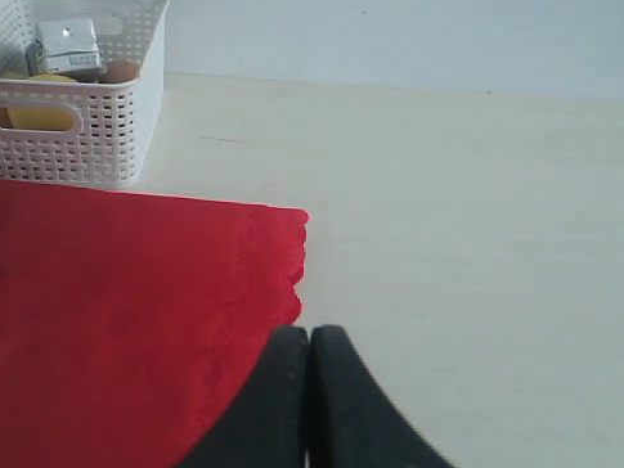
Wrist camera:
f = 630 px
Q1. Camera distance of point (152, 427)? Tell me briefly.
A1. Relative to the camera, point (152, 427) sits at a depth of 31.0 cm.

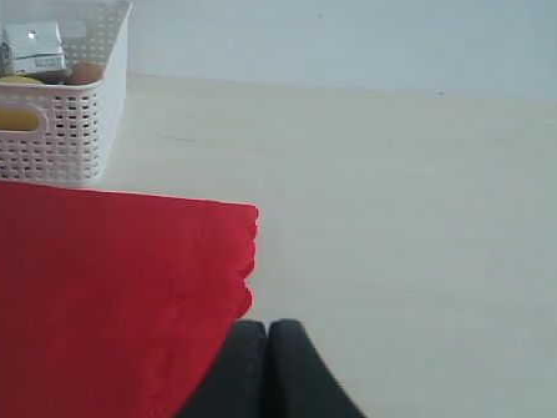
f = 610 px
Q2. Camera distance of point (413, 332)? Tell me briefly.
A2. Relative to the camera, point (413, 332) sits at a depth of 38.5 cm.

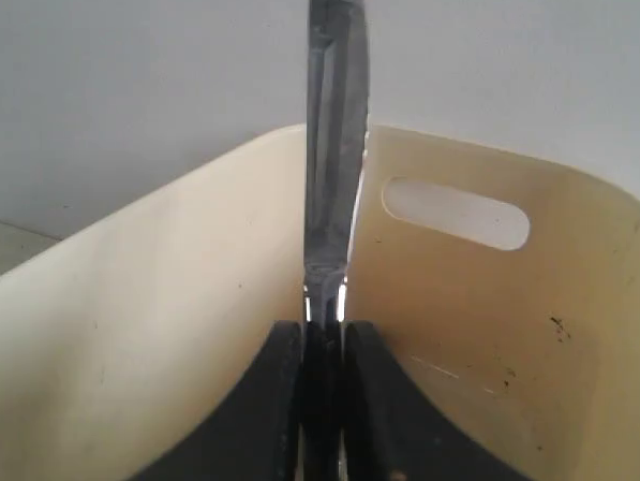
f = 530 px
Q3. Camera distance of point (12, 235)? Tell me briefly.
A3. Relative to the camera, point (12, 235) sits at a depth of 46.8 cm.

